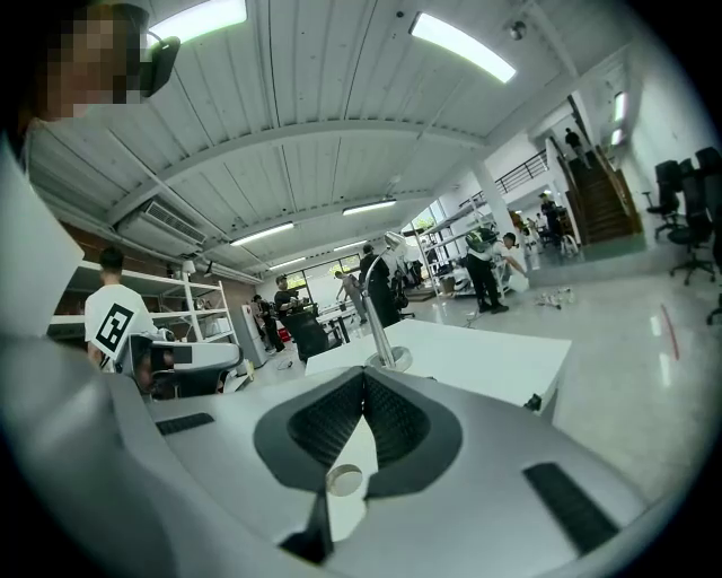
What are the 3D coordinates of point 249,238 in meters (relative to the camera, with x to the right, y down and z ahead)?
(-2.046, -0.851, 2.708)

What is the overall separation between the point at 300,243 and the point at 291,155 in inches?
118.39

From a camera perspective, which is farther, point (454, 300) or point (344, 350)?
point (454, 300)

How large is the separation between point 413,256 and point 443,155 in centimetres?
336.2

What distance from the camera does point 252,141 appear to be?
48.75 inches

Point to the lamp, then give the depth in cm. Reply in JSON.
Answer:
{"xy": [389, 360], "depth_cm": 48.1}

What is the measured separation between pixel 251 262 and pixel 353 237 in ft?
10.105

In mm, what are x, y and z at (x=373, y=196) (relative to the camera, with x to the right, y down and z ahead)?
(251, -1992, 3573)

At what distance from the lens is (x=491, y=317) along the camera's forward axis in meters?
2.132

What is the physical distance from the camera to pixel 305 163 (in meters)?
2.009

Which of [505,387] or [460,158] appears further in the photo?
[460,158]

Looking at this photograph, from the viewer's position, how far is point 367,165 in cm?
245.5

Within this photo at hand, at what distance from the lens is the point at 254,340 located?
143.50 inches

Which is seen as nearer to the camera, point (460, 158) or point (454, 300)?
point (460, 158)

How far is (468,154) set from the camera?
2.499 meters

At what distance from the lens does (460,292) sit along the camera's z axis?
3.479 metres

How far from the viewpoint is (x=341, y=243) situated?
473.1 centimetres

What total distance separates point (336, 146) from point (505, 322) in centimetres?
321.8
